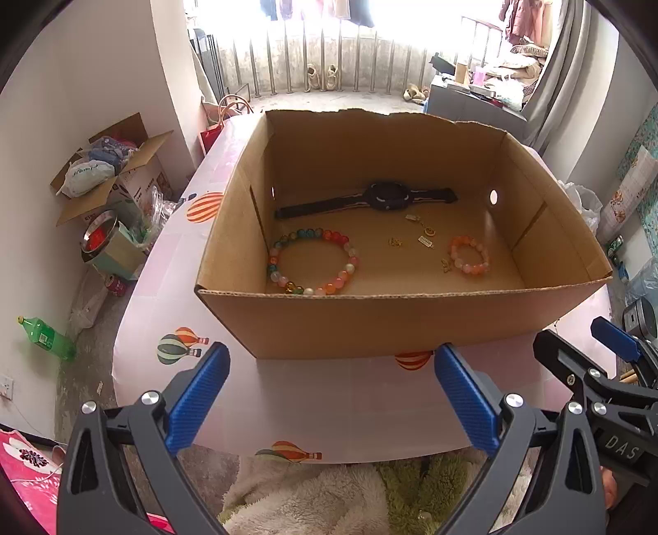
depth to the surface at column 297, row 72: 65 in.
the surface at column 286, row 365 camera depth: 8 in.
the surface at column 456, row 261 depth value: 10 in.
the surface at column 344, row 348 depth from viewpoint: 7 in.
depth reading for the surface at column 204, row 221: 11 in.
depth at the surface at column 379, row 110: 61 in.
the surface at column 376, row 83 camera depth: 68 in.
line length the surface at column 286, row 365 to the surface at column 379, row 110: 75 in.
